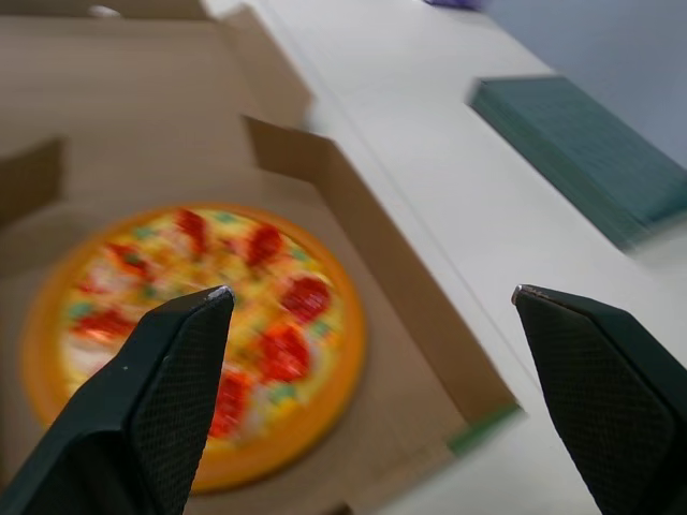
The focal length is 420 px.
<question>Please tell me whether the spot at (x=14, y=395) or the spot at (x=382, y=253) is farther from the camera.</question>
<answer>spot at (x=382, y=253)</answer>
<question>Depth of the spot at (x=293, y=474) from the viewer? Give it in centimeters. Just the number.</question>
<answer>19.8</answer>
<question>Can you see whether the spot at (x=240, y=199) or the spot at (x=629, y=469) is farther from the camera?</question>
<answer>spot at (x=240, y=199)</answer>
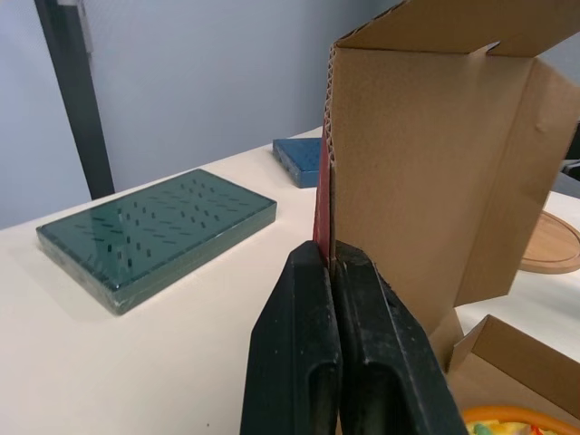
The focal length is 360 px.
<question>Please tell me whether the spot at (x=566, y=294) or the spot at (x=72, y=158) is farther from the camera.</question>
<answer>spot at (x=72, y=158)</answer>
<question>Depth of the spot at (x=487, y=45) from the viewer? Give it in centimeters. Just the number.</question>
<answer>16.0</answer>
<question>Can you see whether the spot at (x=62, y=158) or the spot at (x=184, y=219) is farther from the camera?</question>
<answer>spot at (x=62, y=158)</answer>
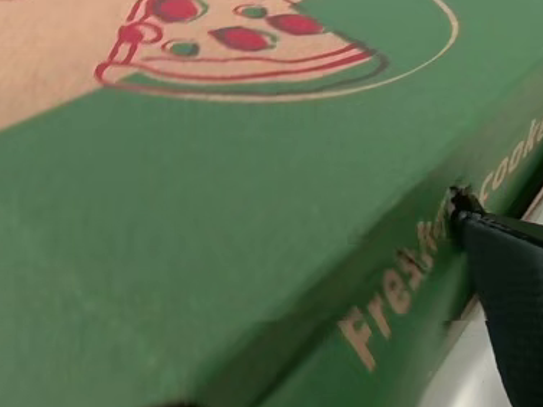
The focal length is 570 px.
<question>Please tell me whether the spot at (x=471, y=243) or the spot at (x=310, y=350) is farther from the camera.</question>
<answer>spot at (x=471, y=243)</answer>
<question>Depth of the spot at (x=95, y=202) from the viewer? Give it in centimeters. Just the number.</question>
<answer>6.7</answer>
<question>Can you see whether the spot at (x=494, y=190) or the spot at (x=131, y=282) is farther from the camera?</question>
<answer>spot at (x=494, y=190)</answer>
